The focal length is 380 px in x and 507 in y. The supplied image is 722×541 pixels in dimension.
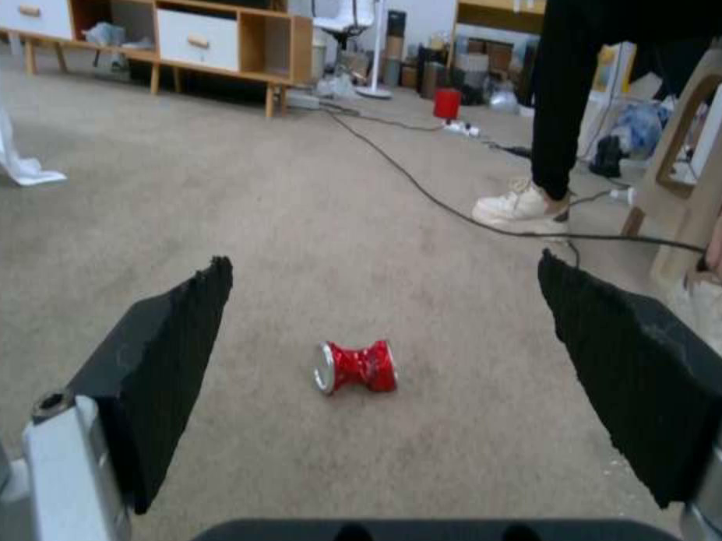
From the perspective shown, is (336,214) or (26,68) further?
(26,68)

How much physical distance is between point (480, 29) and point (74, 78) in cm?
371.4

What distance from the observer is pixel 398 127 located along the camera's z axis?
2.272 meters

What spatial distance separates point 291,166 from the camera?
4.508 ft

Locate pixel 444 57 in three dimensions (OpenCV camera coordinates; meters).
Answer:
(0.835, -1.609, 3.818)

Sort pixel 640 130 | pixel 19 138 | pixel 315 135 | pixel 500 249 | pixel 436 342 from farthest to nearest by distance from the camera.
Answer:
1. pixel 640 130
2. pixel 315 135
3. pixel 19 138
4. pixel 500 249
5. pixel 436 342

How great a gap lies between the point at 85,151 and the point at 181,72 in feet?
4.159

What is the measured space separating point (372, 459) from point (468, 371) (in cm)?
22.3

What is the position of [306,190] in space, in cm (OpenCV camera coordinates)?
(-17.0, -18.8, 118.4)

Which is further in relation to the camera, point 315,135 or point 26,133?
point 315,135

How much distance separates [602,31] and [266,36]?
1.753 metres

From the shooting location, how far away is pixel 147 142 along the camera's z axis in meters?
1.395

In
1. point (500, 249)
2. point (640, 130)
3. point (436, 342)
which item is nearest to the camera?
point (436, 342)

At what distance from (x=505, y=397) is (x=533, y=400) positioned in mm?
43

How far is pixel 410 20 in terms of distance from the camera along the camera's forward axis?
4.421 metres

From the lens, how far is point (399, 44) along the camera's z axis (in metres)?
4.171

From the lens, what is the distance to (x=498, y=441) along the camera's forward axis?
1.640 feet

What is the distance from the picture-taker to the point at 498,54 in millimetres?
4134

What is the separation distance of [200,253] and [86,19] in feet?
6.642

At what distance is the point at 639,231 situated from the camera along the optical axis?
1226mm

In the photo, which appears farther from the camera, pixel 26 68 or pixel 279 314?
pixel 26 68

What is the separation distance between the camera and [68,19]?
2016 millimetres

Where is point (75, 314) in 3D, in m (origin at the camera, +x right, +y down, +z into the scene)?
(-0.455, 0.052, 0.597)
